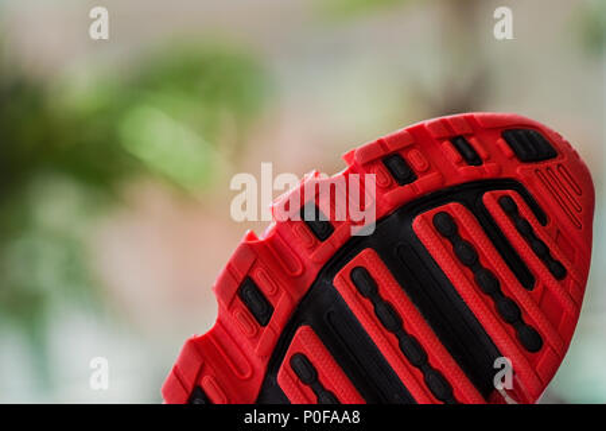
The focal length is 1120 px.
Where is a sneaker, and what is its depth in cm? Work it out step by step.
Location: (408, 275)
Edges: (166, 380), (590, 194)
Apparent span = sqrt((590 - 166)**2 + (380 - 194)**2) = 463 px
Physical span ~ 13.5 cm
Depth = focal length * physical span / apparent span = 1120 * 13.5 / 463 = 32.7 cm
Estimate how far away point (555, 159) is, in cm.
32.9
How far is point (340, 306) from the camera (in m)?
0.330
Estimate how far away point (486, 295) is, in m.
0.324
